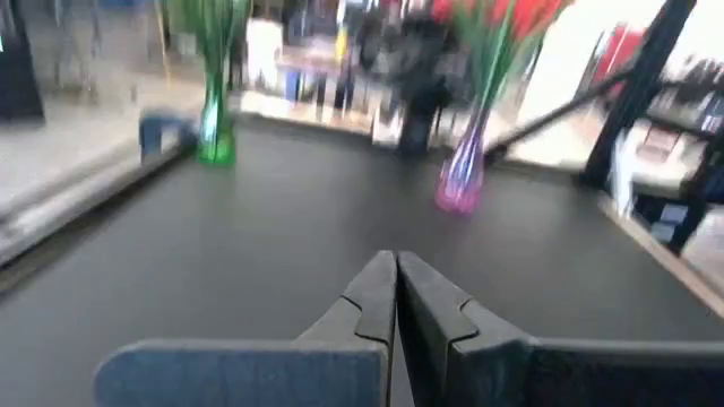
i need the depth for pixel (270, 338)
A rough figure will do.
288mm

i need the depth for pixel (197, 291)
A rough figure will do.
318mm

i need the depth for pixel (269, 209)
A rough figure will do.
454mm

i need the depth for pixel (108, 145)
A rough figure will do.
2519mm

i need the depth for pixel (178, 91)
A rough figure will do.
3810mm

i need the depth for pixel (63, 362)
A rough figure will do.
244mm

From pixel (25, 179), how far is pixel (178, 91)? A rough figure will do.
2105mm

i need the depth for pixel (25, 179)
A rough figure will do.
1993mm

